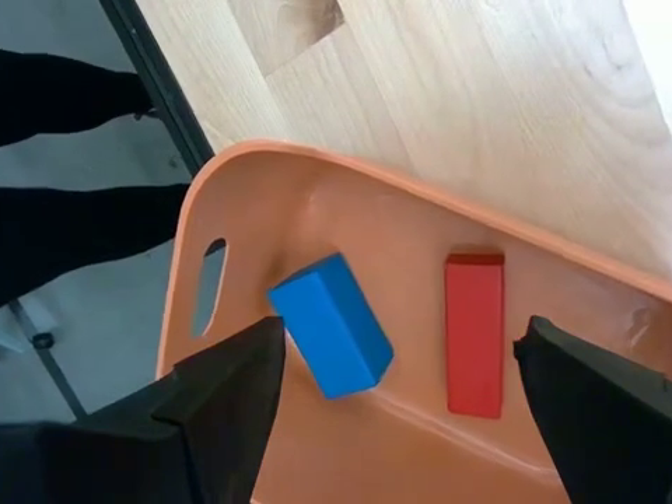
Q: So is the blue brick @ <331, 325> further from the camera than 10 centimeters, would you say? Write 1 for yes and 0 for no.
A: 1
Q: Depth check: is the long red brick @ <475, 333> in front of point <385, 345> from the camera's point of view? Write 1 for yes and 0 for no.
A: 1
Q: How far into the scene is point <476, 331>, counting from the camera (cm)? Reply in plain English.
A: The estimated depth of point <476, 331> from the camera is 19.6 centimeters.
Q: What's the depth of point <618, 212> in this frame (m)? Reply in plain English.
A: The distance between the lens and point <618, 212> is 0.175 meters.
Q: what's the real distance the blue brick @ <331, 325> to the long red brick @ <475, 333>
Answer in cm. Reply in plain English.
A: The actual distance between the blue brick @ <331, 325> and the long red brick @ <475, 333> is close to 6.4 centimeters.
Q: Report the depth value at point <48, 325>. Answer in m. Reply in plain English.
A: From where the picture was taken, point <48, 325> is about 1.855 meters away.
